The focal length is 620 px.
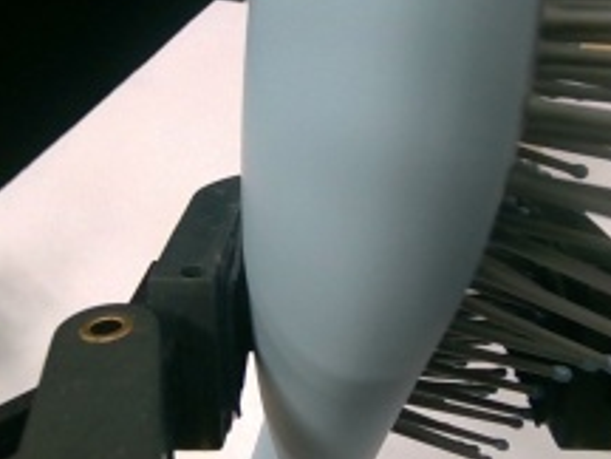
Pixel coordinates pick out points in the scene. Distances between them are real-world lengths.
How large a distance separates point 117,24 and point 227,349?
1287 mm

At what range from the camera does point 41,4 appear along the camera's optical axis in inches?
43.28

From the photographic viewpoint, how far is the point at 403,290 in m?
0.060

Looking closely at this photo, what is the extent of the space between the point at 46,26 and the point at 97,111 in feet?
2.237

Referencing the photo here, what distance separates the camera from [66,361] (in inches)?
2.66

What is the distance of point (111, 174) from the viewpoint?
48.7cm

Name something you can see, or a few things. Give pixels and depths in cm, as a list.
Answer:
- brush (369, 154): 5.2 cm

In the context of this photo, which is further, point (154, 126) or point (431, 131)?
point (154, 126)

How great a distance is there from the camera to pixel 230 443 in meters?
0.305

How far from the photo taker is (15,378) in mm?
385

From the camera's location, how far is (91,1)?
1179mm

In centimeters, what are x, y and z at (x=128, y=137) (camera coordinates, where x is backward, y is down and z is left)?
(-51.2, -7.7, 14.6)

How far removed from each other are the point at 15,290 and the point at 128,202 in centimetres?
9.8

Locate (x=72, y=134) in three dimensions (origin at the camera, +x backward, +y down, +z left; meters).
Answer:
(-0.547, -0.084, 0.206)

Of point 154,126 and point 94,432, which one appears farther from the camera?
point 154,126

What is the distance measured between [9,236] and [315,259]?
0.479m

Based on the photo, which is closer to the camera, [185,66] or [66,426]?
[66,426]

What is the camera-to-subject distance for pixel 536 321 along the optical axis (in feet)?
0.257
